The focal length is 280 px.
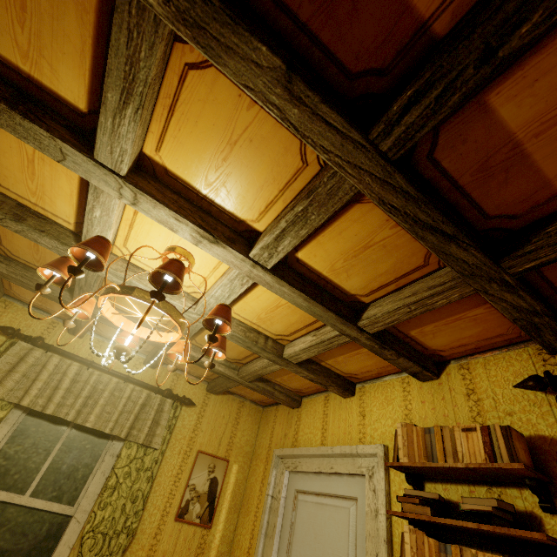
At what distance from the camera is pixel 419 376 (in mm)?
2158

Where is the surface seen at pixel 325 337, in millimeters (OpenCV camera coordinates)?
(349, 432, 2047)

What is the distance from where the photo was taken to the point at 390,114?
3.00ft

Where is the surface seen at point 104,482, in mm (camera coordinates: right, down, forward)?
(-1675, 1969, 2688)

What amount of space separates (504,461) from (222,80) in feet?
7.08

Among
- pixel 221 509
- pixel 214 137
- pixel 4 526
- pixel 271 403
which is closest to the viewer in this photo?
pixel 214 137

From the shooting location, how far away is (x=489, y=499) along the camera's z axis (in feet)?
4.55

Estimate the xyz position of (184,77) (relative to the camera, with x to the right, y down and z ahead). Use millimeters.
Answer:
(-356, -763, 1059)

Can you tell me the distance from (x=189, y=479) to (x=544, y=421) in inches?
127

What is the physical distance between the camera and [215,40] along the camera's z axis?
2.80ft

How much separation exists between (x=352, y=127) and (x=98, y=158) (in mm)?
1123

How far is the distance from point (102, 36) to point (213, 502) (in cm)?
398

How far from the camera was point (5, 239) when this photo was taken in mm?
2137

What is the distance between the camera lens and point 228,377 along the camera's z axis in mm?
3035

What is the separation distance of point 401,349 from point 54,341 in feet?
11.2

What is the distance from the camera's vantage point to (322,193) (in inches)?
46.4

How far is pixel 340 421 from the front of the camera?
8.82 ft

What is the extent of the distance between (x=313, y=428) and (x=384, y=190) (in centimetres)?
267

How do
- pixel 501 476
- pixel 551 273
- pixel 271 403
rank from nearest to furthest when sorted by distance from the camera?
pixel 551 273 < pixel 501 476 < pixel 271 403

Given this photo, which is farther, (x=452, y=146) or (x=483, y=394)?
(x=483, y=394)

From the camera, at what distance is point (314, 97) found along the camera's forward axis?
0.91 metres

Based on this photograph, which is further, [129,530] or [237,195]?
[129,530]

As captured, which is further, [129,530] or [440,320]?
[129,530]
